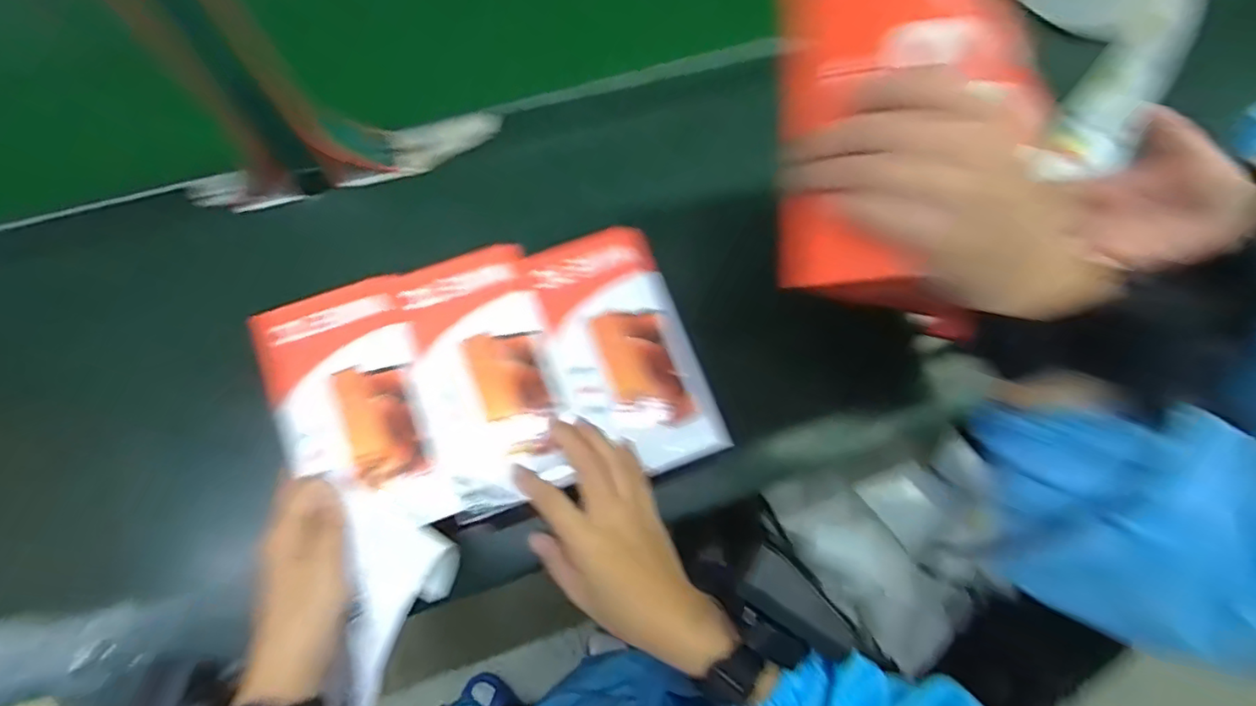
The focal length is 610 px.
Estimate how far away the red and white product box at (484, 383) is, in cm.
42.9
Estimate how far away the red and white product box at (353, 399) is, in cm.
41.7
